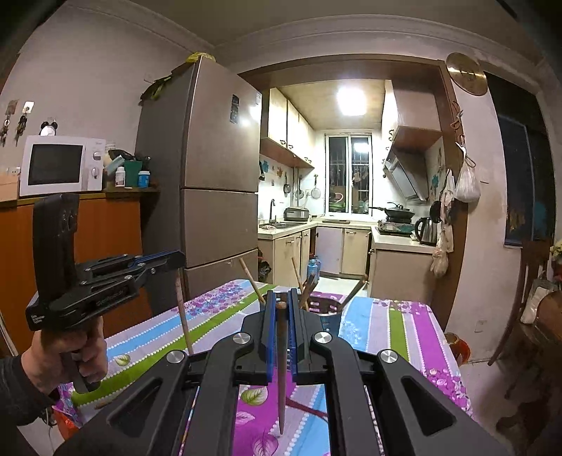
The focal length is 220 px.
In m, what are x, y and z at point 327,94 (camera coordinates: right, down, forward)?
(0.547, -1.660, 2.040)

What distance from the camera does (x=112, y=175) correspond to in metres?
0.717

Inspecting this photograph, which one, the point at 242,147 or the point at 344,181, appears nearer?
the point at 242,147

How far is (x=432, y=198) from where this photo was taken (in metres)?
1.612

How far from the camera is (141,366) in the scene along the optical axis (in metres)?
0.313

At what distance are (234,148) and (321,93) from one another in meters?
1.699

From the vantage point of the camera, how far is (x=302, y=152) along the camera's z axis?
274.3cm

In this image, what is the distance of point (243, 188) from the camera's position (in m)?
1.174

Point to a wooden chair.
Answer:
(527, 281)

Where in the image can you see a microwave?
(60, 165)

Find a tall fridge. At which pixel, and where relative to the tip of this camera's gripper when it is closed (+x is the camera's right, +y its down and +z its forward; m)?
[214,182], offset (-0.312, -0.304, 0.848)

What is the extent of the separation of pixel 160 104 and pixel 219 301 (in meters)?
1.098

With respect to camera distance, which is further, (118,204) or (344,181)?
(344,181)

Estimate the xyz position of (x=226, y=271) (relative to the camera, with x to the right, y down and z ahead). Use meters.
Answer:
(-0.281, 0.170, 1.103)

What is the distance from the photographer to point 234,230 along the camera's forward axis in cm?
115.1

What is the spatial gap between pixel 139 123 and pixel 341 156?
119.69 inches

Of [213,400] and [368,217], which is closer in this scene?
[213,400]

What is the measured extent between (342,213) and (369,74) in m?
2.465

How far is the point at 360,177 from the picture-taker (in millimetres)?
3274

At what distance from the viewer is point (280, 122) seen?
203.4cm

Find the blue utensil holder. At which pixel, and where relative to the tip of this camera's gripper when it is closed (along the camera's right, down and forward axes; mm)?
(332, 312), offset (89, 91, 223)
